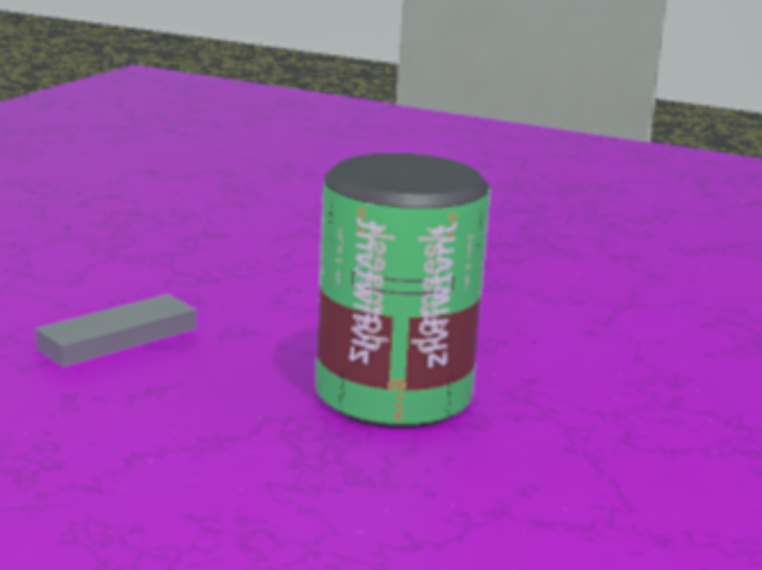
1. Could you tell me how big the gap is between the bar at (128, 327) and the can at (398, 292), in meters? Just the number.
0.085
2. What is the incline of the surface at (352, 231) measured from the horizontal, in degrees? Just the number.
90
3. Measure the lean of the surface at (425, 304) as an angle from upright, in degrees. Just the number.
0
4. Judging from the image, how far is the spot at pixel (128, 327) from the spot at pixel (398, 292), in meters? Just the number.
0.161
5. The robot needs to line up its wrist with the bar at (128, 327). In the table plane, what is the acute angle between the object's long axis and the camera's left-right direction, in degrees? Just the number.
43
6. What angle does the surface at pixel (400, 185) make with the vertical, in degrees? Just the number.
88
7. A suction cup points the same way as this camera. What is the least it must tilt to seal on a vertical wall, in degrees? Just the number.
21
